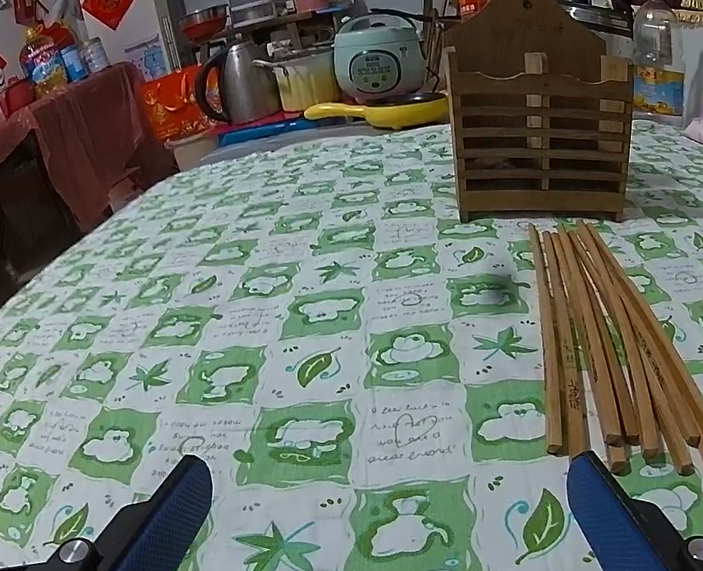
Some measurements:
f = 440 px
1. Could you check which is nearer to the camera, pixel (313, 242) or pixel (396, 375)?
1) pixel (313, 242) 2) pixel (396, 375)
2
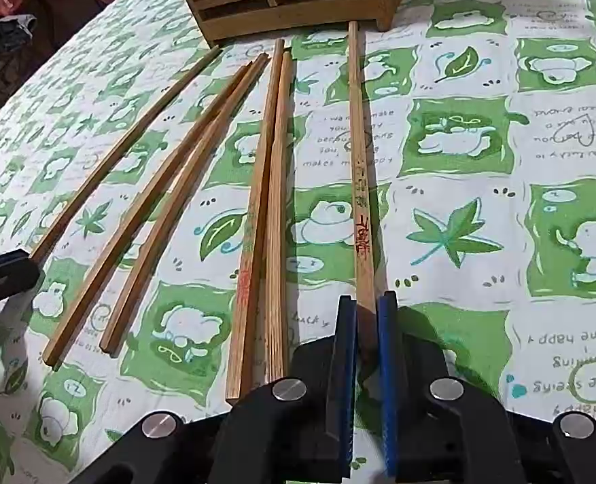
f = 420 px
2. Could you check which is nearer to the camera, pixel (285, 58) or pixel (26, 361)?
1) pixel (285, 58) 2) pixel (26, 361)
2
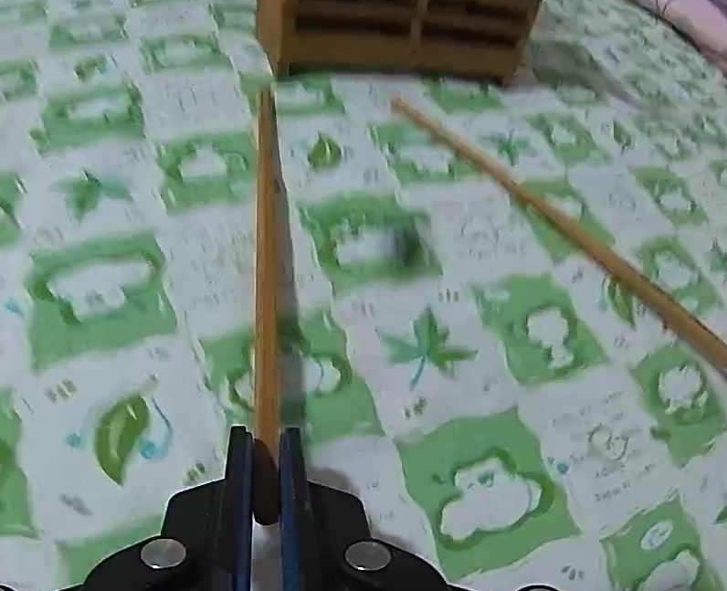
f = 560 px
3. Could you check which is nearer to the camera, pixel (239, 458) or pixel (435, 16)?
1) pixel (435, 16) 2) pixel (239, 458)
2
